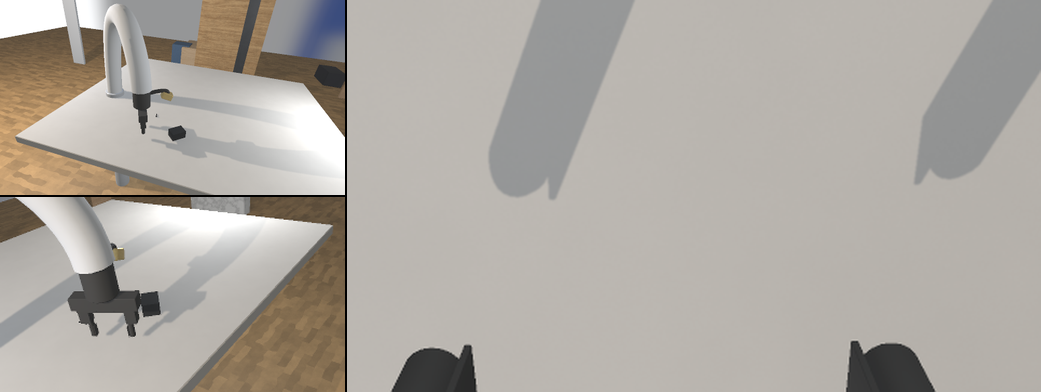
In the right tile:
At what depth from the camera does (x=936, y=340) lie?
165 mm

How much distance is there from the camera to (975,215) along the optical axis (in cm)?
15.5

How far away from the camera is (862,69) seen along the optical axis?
0.468ft

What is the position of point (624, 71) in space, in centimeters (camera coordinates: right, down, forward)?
(-1.2, -2.2, 14.0)

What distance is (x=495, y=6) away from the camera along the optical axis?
0.441 feet

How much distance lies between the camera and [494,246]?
0.15 m

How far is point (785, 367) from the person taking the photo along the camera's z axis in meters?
0.17

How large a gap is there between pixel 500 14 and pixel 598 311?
6.1cm

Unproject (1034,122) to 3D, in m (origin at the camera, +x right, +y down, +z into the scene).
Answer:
(0.063, -0.014, 0.149)

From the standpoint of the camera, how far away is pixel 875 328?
163 millimetres

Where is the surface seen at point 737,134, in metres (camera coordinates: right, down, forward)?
(0.008, -0.011, 0.146)

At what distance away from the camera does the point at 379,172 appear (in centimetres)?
14.4

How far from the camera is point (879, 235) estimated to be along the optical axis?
155 millimetres
